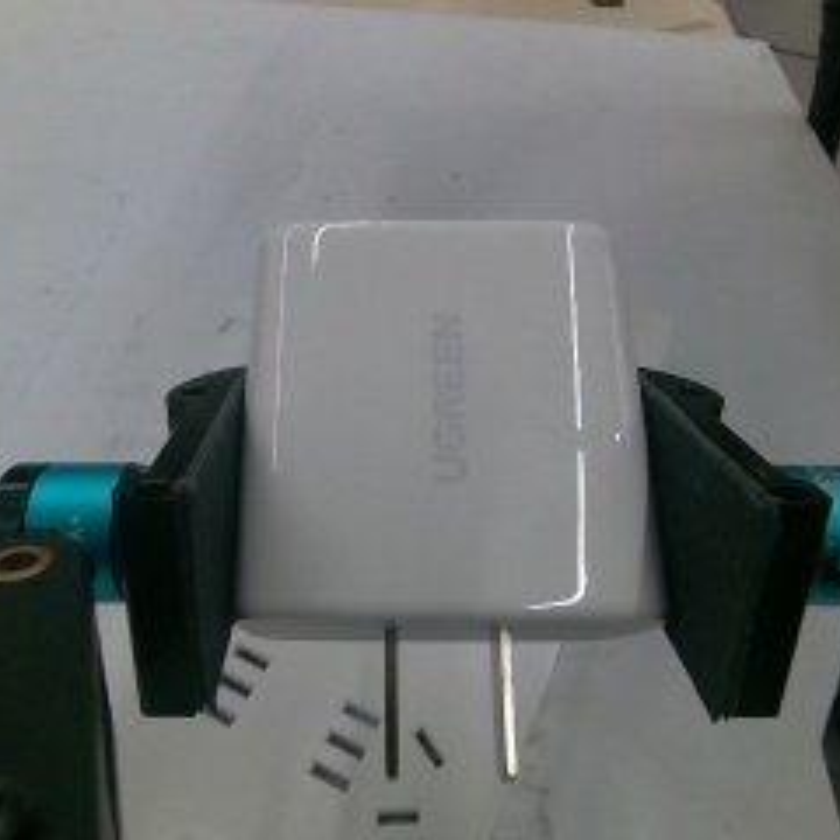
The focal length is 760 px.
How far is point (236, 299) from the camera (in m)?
0.274
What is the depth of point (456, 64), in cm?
40.7
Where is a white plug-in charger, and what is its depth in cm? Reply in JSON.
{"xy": [446, 523], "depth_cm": 7.5}
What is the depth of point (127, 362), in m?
0.251
